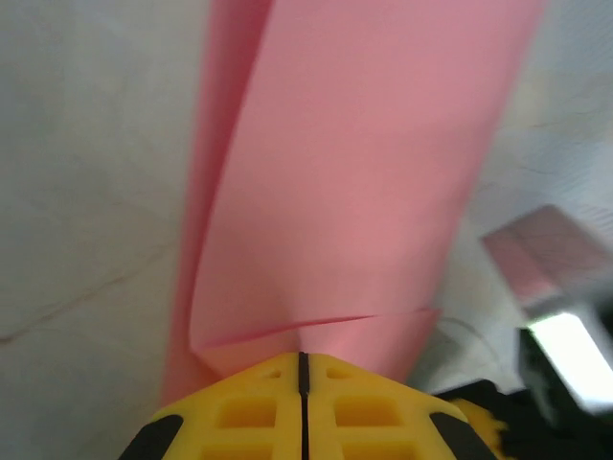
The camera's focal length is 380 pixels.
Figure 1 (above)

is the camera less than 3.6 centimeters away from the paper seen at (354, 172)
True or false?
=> False.
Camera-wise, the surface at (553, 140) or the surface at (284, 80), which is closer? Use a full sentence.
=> The nearer to the camera, of the surface at (553, 140) and the surface at (284, 80), is the surface at (284, 80).
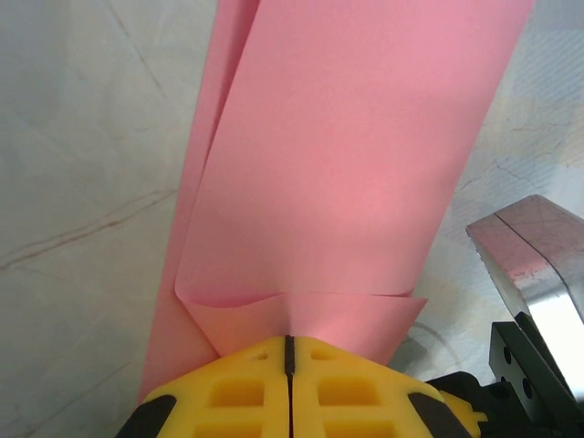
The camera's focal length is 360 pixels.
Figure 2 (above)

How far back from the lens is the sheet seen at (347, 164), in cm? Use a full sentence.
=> The sheet seen at (347, 164) sits 8.7 centimeters from the camera.
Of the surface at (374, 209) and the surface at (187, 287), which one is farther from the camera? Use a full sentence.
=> From the camera's viewpoint, the farther of the surface at (187, 287) and the surface at (374, 209) is the surface at (374, 209).
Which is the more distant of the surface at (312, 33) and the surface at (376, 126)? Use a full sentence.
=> In this photo, of the surface at (312, 33) and the surface at (376, 126), the more distant one is the surface at (376, 126).
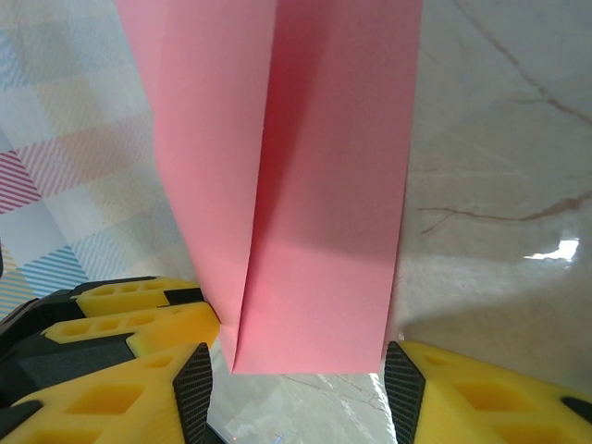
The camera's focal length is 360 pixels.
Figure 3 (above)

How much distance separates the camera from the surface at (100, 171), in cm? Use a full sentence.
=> The range from the camera to the surface at (100, 171) is 22.9 centimeters.
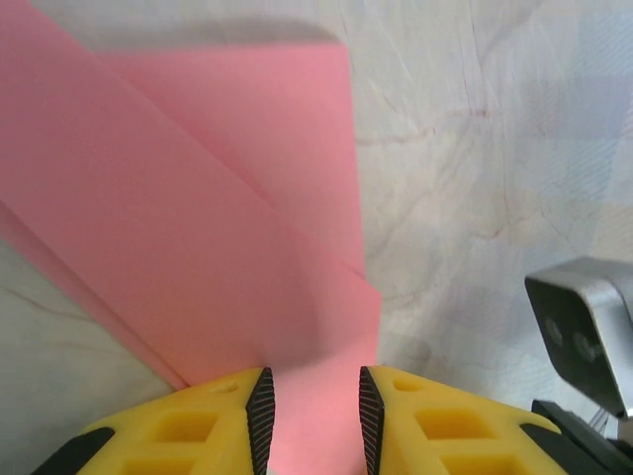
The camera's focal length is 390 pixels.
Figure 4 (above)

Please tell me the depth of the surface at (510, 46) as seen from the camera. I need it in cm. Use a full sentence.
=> The surface at (510, 46) appears at a camera distance of 13.7 centimeters.
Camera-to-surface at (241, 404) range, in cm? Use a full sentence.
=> In camera coordinates, the surface at (241, 404) has a depth of 7.1 centimeters.
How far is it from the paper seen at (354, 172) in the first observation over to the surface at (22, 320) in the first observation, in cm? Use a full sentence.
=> The segment joining the paper seen at (354, 172) in the first observation and the surface at (22, 320) in the first observation has a length of 7.0 centimeters.
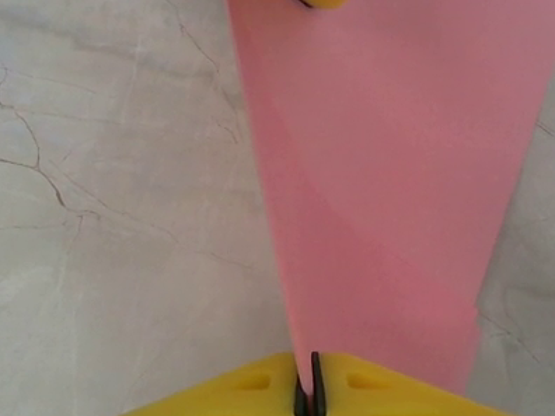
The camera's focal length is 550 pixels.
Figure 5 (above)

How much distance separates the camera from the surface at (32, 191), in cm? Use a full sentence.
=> From where the picture was taken, the surface at (32, 191) is about 13.1 centimeters away.
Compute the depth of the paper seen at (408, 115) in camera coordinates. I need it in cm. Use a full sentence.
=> The camera is separated from the paper seen at (408, 115) by 13.3 centimeters.
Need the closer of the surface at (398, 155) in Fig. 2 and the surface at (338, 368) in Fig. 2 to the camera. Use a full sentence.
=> Weighing the surface at (398, 155) in Fig. 2 against the surface at (338, 368) in Fig. 2 for camera distance, the nearer is the surface at (338, 368) in Fig. 2.
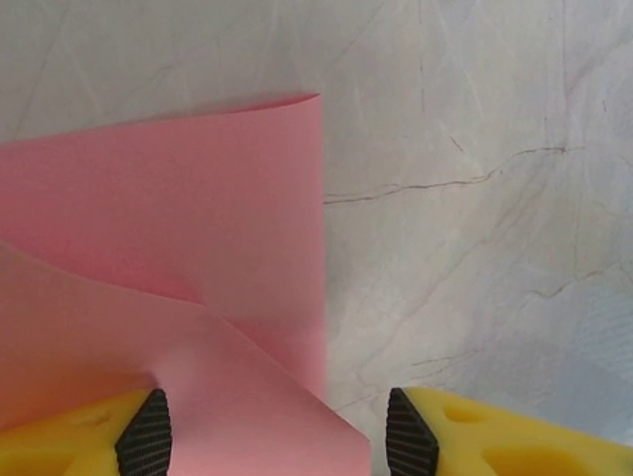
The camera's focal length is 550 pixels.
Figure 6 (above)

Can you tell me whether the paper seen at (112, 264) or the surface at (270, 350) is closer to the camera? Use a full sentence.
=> Comparing how far the paper seen at (112, 264) and the surface at (270, 350) are from the camera, the nearer is the paper seen at (112, 264).
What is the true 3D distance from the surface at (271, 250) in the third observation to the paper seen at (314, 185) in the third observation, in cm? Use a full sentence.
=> The segment joining the surface at (271, 250) in the third observation and the paper seen at (314, 185) in the third observation has a length of 3.4 centimeters.
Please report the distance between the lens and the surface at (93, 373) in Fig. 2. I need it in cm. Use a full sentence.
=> From where the picture was taken, the surface at (93, 373) in Fig. 2 is about 6.1 centimeters away.
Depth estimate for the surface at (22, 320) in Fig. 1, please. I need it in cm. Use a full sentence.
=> From where the picture was taken, the surface at (22, 320) in Fig. 1 is about 5.5 centimeters away.
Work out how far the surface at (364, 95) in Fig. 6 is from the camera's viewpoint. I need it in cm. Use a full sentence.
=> The z-distance from the camera to the surface at (364, 95) in Fig. 6 is 10.2 centimeters.
